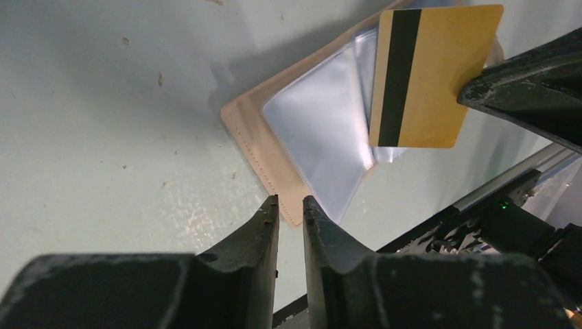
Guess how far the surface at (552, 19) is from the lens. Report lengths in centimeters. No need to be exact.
roughly 24 centimeters
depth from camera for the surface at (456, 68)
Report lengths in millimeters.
roughly 151 millimeters
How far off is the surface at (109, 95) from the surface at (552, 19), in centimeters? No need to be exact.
roughly 33 centimeters
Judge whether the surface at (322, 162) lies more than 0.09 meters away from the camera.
yes
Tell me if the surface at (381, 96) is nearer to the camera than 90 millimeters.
no
